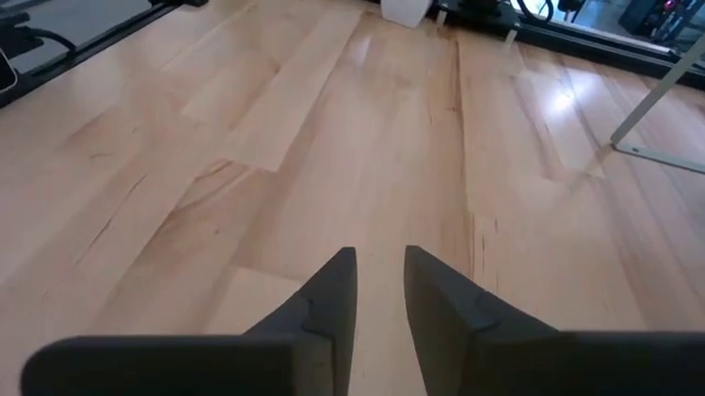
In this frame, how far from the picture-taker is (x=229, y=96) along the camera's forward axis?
30.4 centimetres

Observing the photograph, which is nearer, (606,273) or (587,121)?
(606,273)

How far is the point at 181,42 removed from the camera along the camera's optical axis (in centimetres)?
35.3

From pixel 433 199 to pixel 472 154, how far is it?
7.7cm

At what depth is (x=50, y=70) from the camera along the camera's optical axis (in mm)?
280

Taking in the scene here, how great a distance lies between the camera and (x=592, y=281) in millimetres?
234

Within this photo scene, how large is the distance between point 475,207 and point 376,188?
0.075m

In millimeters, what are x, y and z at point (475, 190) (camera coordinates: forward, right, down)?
(275, 96, -8)

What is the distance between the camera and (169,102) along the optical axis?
28.3 centimetres

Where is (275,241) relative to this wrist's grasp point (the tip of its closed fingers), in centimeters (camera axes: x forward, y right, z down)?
(10.2, -5.4, 0.5)

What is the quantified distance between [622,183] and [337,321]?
14.22 inches

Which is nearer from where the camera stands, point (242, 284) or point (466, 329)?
point (466, 329)

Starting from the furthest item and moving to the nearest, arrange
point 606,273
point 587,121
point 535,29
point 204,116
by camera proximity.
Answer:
point 535,29, point 587,121, point 204,116, point 606,273

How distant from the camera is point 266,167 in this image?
0.251 meters

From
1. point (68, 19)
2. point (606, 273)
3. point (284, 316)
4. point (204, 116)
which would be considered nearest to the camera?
point (284, 316)

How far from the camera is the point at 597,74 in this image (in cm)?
49.8

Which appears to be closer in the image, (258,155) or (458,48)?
(258,155)

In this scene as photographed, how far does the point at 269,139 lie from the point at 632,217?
0.298 metres

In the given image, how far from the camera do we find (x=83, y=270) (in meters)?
0.178

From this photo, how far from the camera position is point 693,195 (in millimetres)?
327

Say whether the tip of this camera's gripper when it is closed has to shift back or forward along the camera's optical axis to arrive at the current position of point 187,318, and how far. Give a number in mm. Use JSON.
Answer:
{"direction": "forward", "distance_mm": 62}

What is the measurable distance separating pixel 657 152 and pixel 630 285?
0.215 meters

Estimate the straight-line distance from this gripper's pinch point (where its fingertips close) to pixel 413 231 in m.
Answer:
0.130

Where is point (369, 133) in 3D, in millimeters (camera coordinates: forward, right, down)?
(302, 16, -57)

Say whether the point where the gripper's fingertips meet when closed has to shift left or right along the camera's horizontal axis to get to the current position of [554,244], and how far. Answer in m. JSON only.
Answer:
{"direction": "right", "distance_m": 0.133}

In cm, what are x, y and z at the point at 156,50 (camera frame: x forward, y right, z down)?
(33.5, -18.2, -14.2)

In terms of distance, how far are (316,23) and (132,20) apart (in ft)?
0.660
